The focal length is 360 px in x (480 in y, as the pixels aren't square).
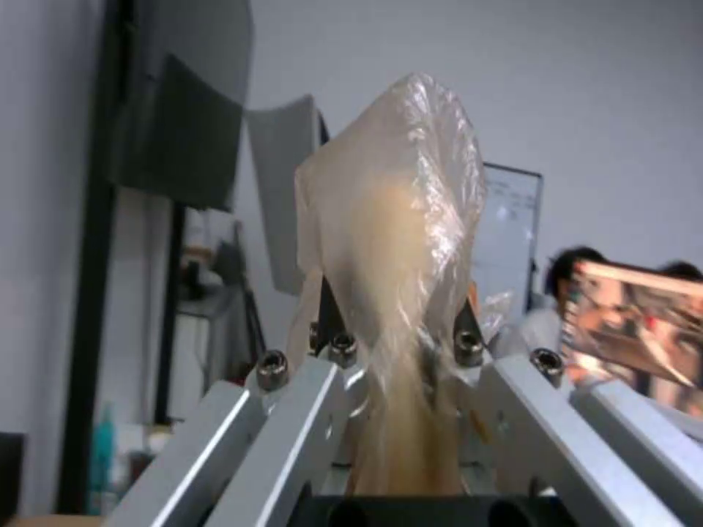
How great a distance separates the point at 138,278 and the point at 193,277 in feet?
2.903

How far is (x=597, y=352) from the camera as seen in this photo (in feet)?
3.684

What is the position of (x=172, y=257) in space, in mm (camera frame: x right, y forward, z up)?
(-606, 1188, 9)

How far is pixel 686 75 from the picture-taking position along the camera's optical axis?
10.207ft

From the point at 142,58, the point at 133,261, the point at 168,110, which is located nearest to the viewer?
the point at 142,58

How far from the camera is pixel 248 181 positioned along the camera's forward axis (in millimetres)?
2742

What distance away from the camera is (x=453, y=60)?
292.7 centimetres

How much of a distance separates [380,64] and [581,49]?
172.6 centimetres

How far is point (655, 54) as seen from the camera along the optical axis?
3079 mm

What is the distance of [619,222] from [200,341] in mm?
3406

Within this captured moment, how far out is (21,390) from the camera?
654 millimetres

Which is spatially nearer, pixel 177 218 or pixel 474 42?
pixel 177 218

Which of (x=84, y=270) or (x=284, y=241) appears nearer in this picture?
(x=84, y=270)

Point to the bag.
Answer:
(399, 241)

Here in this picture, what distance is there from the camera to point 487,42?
2949 mm

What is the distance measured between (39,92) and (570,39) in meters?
3.571

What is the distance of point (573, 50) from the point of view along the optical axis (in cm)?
301.5

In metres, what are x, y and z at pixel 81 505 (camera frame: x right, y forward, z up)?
(-0.539, 0.701, -0.364)
